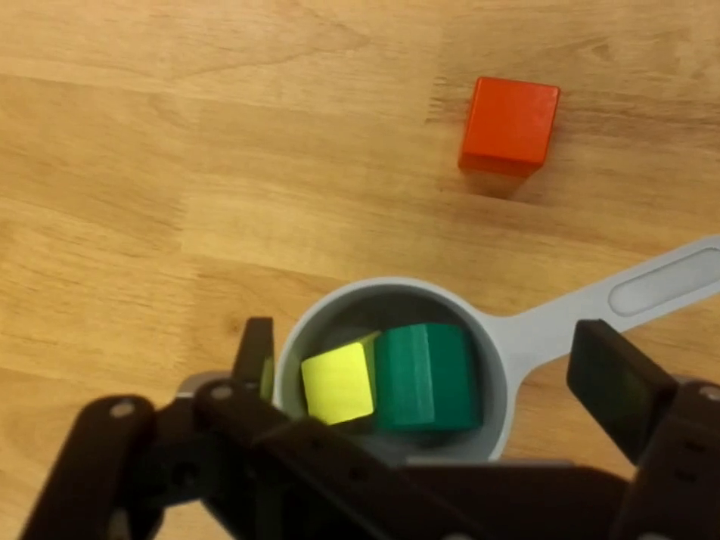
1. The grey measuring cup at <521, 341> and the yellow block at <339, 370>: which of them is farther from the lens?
yellow block
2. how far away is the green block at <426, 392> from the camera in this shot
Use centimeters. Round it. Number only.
21
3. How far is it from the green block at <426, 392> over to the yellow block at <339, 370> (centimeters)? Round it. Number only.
4
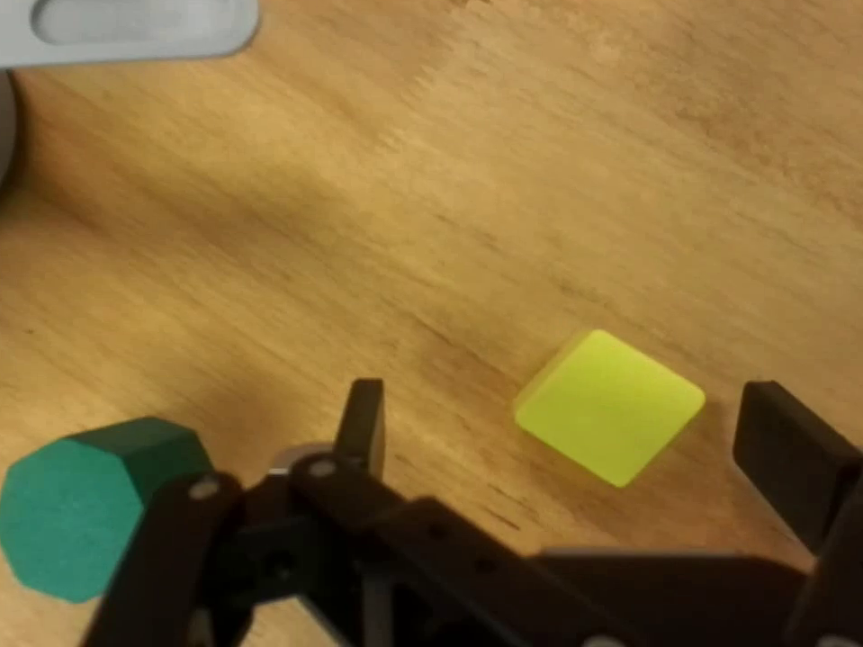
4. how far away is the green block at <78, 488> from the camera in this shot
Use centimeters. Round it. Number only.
15
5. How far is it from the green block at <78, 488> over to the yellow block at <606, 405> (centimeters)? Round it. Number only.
12
